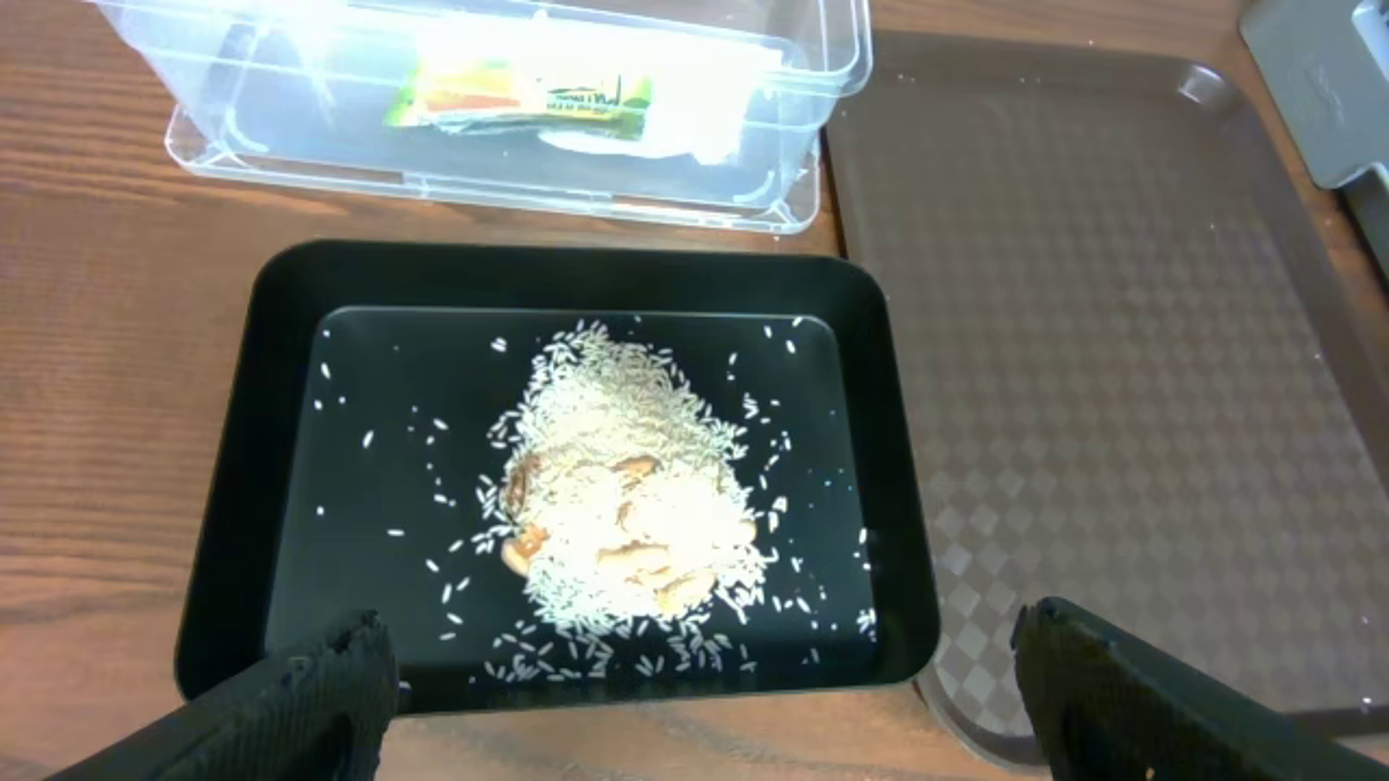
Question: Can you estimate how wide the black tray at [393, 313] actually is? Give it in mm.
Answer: It's about 189 millimetres across.

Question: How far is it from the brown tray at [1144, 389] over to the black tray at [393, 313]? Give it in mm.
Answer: That's roughly 384 millimetres.

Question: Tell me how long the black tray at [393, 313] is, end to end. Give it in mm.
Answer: I'd guess 271 millimetres.

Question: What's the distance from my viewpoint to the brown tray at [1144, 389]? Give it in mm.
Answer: Looks like 372 millimetres.

